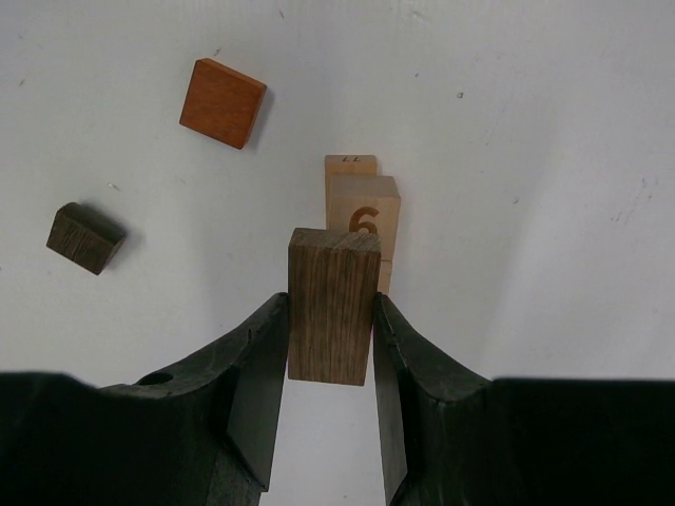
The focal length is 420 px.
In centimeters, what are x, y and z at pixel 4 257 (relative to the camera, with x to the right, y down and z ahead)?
(-19.4, 0.4, 23.3)

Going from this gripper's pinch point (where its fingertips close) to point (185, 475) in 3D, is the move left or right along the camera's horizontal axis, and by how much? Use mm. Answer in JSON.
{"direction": "left", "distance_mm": 19}

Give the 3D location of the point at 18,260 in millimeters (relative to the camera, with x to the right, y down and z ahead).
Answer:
(-187, 6, 234)

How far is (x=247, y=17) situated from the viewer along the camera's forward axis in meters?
0.18

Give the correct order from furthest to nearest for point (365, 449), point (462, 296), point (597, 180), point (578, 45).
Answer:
point (365, 449) → point (462, 296) → point (597, 180) → point (578, 45)

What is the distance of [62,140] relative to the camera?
201mm

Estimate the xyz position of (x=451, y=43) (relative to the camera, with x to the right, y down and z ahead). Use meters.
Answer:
(0.047, -0.092, 0.182)

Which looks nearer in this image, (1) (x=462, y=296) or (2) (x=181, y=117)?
(2) (x=181, y=117)

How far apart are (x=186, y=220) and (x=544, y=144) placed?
189 millimetres

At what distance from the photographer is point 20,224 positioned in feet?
0.73

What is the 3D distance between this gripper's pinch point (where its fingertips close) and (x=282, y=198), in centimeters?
8.6

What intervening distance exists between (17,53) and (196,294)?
143 mm

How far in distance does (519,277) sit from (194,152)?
0.627 feet

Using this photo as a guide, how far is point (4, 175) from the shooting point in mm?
210

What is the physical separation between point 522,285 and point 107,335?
0.847ft

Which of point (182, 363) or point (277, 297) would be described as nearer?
point (182, 363)

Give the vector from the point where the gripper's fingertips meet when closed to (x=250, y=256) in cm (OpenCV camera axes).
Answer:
(-4.8, -1.5, 8.4)

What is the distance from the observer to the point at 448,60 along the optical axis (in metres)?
0.18

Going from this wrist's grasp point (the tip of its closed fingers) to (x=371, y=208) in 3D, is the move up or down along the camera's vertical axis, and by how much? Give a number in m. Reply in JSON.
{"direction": "up", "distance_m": 0.036}

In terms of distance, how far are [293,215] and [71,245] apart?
0.375 ft

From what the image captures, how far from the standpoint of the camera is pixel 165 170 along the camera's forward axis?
209mm

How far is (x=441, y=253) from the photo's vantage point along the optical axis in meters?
0.23

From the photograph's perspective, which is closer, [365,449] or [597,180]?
[597,180]

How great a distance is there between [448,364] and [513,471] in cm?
5.4

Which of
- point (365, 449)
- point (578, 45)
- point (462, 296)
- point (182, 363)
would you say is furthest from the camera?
point (365, 449)

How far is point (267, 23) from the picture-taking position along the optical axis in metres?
0.18

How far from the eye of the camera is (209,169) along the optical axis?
209 mm
